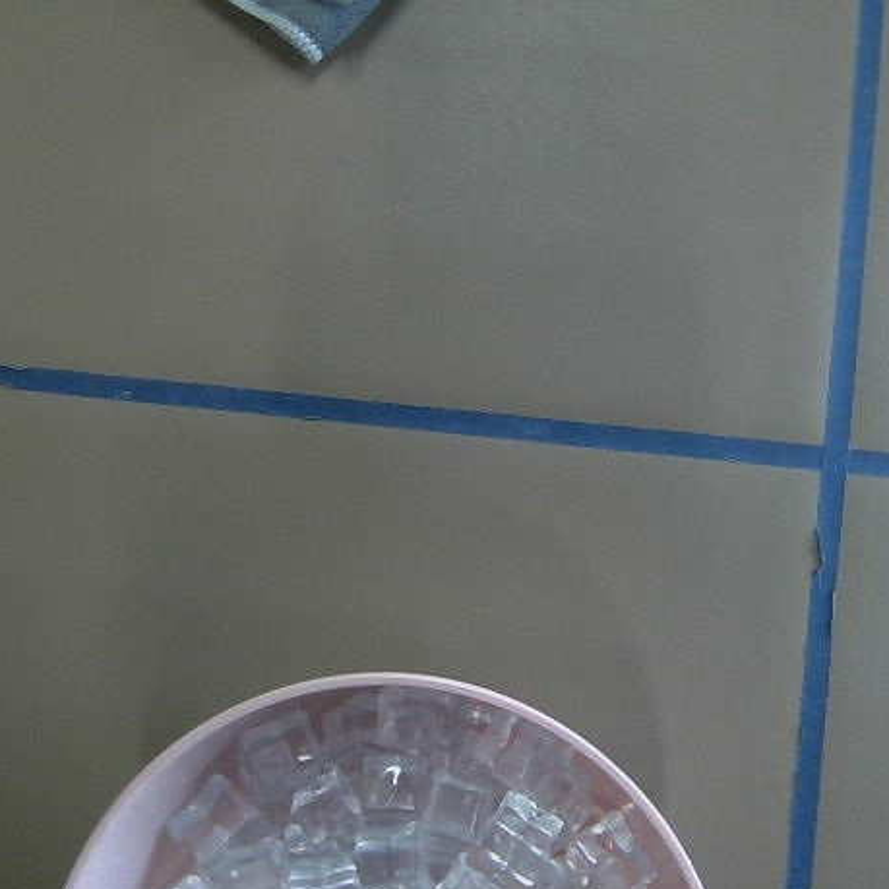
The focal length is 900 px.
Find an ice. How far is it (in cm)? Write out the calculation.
Position in the image: (217, 812)
Edges: (186, 845), (238, 793)
Apparent size = √((238 − 186)² + (845 − 793)²) = 74 px
Real size ≈ 2.4 cm
Depth = focal length × real size ÷ apparent size = 900 × 2.4 ÷ 74 = 29.2 cm
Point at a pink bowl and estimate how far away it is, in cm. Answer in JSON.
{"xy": [126, 860], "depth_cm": 28.9}
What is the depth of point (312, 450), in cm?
36.6
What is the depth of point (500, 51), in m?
0.374
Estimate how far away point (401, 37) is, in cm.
37.5
